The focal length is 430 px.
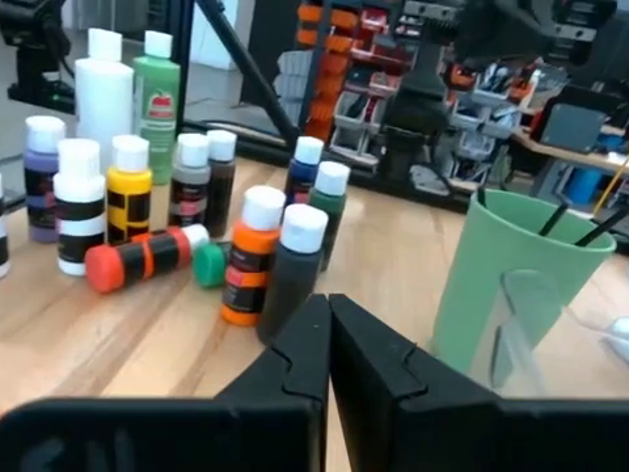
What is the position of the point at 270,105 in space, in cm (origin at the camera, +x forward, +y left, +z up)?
(58.4, 6.1, 17.9)

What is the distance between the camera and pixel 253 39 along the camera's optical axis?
3.276 meters

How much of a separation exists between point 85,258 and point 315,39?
191.2cm

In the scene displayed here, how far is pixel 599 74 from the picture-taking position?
293.7 cm

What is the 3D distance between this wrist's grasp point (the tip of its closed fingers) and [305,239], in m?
0.148

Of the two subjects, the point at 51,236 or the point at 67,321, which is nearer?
the point at 67,321

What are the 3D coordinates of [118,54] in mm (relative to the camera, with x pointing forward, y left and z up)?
(363, 173, 160)

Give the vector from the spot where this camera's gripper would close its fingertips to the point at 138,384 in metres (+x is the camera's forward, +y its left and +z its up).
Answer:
(0.129, 0.104, -0.067)

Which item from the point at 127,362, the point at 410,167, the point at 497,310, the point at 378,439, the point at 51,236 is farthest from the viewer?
the point at 410,167

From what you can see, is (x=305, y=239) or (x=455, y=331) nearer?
(x=305, y=239)

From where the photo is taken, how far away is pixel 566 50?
0.384 metres

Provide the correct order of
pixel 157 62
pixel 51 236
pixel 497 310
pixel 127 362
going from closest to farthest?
pixel 497 310
pixel 127 362
pixel 51 236
pixel 157 62

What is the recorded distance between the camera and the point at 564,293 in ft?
0.846

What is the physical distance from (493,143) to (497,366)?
1.739m

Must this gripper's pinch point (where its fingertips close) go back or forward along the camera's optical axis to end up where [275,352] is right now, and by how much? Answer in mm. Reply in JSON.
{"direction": "back", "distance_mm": 37}

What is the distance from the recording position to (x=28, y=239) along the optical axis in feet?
1.104

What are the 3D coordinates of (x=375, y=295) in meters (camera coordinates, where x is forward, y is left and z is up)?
(0.379, -0.053, -0.052)

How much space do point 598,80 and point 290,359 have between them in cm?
359.2

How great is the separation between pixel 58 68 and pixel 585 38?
719 mm

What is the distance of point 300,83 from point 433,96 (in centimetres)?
164.9

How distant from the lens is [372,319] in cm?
9.0

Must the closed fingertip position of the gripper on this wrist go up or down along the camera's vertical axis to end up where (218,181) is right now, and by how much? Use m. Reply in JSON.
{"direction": "up", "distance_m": 0.067}

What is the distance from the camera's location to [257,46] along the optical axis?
3.275 metres

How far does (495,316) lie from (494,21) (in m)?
0.255

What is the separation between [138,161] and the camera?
309 millimetres

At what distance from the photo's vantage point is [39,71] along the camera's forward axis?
648 mm

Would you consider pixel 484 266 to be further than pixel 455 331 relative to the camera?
No
